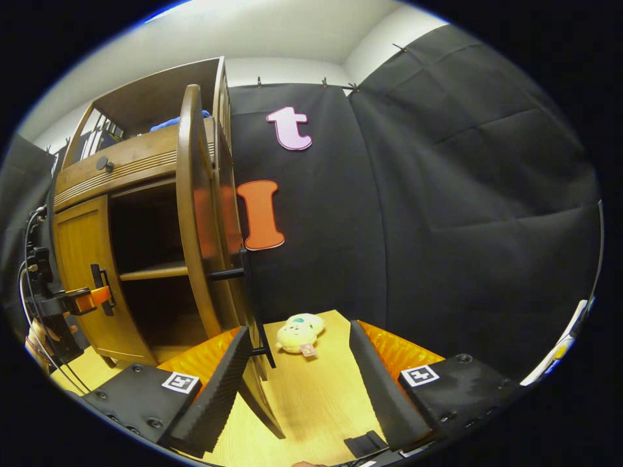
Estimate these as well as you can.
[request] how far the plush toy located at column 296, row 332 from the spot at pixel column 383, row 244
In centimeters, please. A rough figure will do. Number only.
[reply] 64
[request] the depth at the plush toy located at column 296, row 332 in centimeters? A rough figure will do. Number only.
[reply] 61
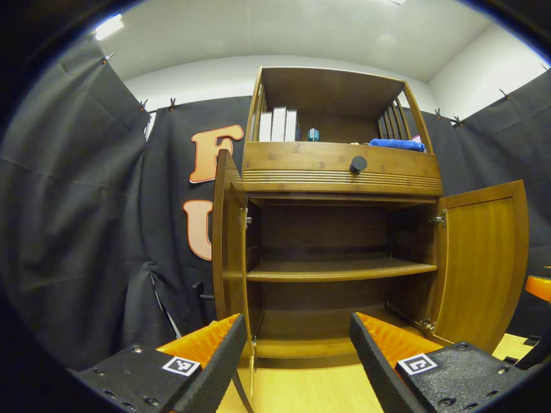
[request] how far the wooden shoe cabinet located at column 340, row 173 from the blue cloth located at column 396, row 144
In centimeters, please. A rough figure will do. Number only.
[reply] 24
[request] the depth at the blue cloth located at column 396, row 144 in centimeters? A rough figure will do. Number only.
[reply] 53
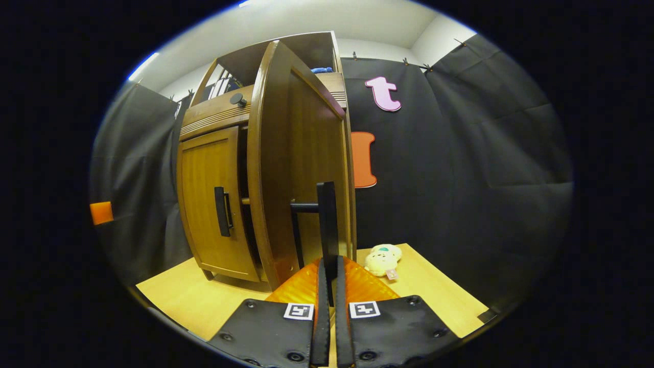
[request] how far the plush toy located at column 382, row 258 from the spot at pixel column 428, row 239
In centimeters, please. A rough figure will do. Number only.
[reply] 49
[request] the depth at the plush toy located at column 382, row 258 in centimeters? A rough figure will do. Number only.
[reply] 57
